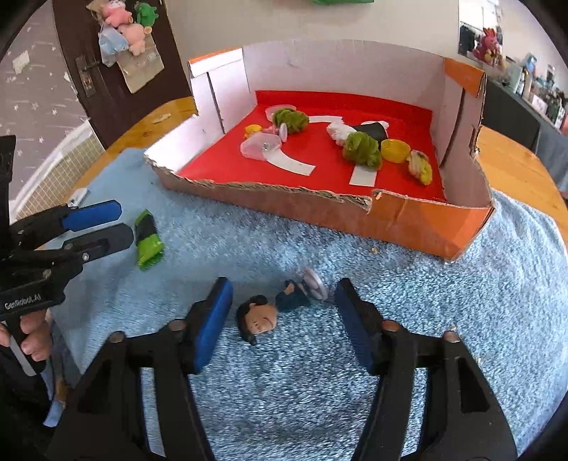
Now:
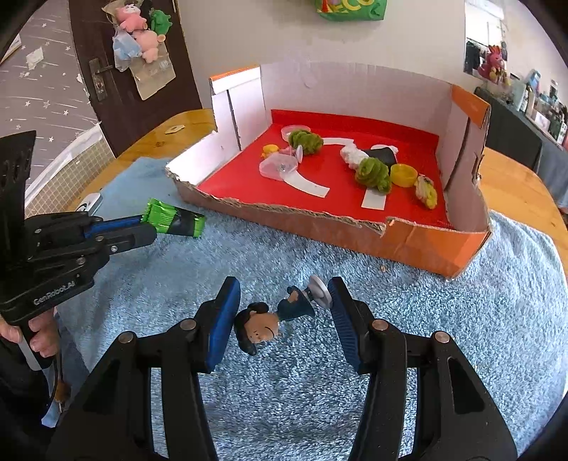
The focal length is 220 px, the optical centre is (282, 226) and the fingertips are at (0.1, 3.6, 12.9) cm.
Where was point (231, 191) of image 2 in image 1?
[210, 174]
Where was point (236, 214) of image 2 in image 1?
[216, 197]
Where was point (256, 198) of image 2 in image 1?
[237, 179]
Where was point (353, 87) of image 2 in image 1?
[340, 63]
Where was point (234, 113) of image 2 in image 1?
[216, 95]
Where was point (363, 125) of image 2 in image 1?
[352, 102]
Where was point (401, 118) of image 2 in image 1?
[392, 94]
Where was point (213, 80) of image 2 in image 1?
[191, 63]
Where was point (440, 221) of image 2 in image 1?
[437, 198]
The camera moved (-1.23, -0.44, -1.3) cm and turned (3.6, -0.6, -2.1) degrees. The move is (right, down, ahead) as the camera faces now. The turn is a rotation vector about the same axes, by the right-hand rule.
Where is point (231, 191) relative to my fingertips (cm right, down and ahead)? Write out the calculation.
Match in image 1: (210, 174)
Lens distortion: too large to triangulate
Estimated depth ≈ 22.0 cm
Right of the camera ≈ -5.3 cm
Down from the camera ≈ -3.6 cm
Offset = (right, down, depth) - fingertips = (-5.3, -3.6, 22.0) - (0.1, 3.6, 12.9) = (-5.4, -7.2, 9.1) cm
Between the fingers? no
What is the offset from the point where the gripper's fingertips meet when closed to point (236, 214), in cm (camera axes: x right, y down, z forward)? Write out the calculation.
Match in image 1: (216, 197)
Lens distortion: too large to triangulate
Estimated depth ≈ 19.4 cm
Right of the camera = (x - centre x) × depth / focal length = (236 - 282) × 19.4 / 220 = -4.1 cm
Down from the camera = (y - centre y) × depth / focal length = (214 - 226) × 19.4 / 220 = -1.1 cm
Offset = (right, down, depth) - fingertips = (-4.1, -1.1, 19.4) - (0.1, 3.6, 12.9) = (-4.2, -4.7, 6.5) cm
Between the fingers? no
